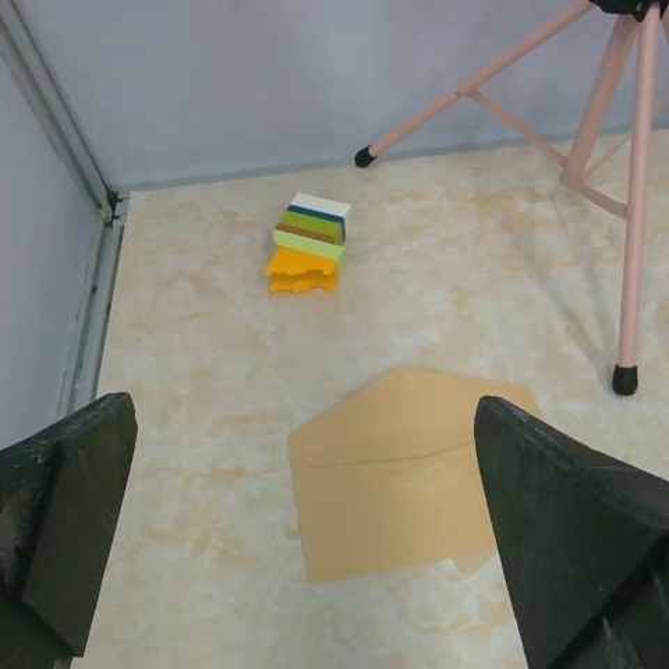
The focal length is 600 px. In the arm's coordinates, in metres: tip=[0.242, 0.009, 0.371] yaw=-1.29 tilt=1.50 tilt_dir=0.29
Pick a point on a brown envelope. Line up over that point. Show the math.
Brown envelope: at (382, 456)
Going straight down, the gripper lands at: (363, 647)
Gap right in the image ≈ 0.025 m
Gap up in the image ≈ 0.147 m
Image right, in the arm's axes = (cos(yaw), sin(yaw)) = (cos(-1.29), sin(-1.29)) = (0.277, -0.961)
Image up, in the arm's axes = (-sin(yaw), cos(yaw)) = (0.961, 0.277)
Move = gap right × image right + gap up × image up = 0.025 × (0.277, -0.961) + 0.147 × (0.961, 0.277) = (0.148, 0.017) m
Goal = tip + move = (0.242, 0.009) + (0.148, 0.017) = (0.390, 0.026) m
Length of the move = √(0.148² + 0.017²) = 0.149 m
Lined up before moving (within 0.02 m)? 0.149 ≥ 0.02, so no
